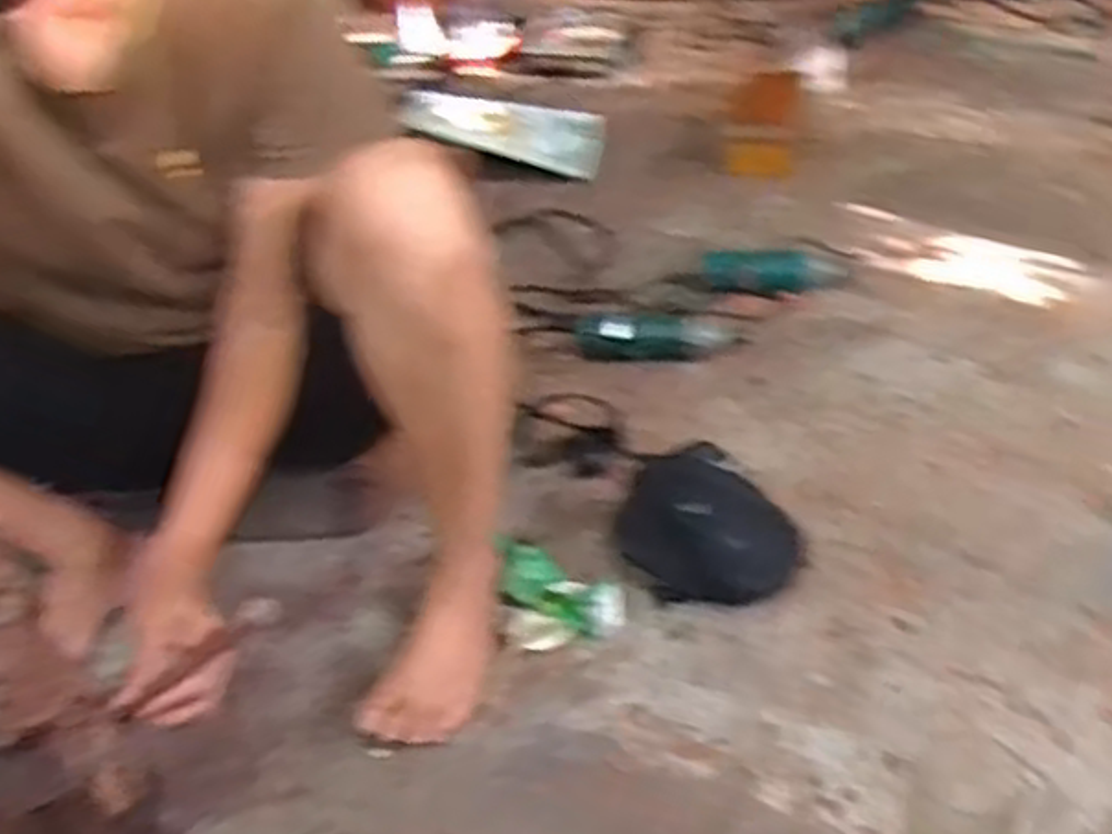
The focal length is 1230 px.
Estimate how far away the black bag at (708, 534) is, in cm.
115.4
